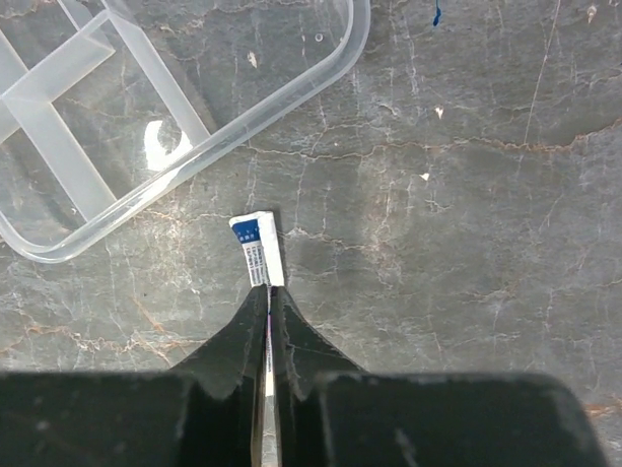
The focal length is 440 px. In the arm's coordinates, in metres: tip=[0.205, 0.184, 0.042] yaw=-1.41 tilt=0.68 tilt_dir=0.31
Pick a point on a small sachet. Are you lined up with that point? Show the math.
Small sachet: at (259, 249)
Where the gripper would land if lowered straight down: (278, 268)
Gap right in the image: about -0.008 m
Gap up in the image: about 0.007 m
Image right, in the arm's axes = (cos(yaw), sin(yaw)) = (cos(-1.41), sin(-1.41)) = (0.160, -0.987)
Image up, in the arm's axes = (-sin(yaw), cos(yaw)) = (0.987, 0.160)
Move = gap right * image right + gap up * image up = -0.008 * (0.160, -0.987) + 0.007 * (0.987, 0.160) = (0.006, 0.009) m
Goal = tip + move = (0.205, 0.184) + (0.006, 0.009) = (0.211, 0.193) m
Length of the move = sqrt(0.006^2 + 0.009^2) = 0.011 m
Lined up (within 0.02 m)? 0.011 < 0.02, so yes
